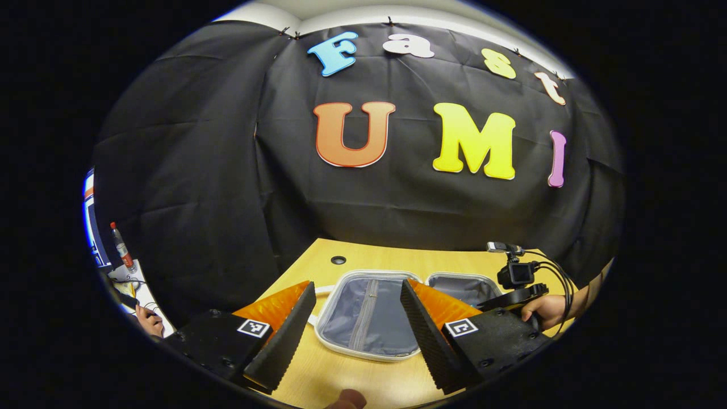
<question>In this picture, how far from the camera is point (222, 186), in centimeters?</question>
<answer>About 49.7 cm</answer>
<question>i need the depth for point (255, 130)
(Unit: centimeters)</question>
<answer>About 58.5 cm</answer>
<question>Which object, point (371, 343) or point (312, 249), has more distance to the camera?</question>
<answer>Point (312, 249)</answer>
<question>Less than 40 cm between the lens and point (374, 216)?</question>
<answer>No</answer>
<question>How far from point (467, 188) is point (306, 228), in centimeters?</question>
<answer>About 65.0 cm</answer>
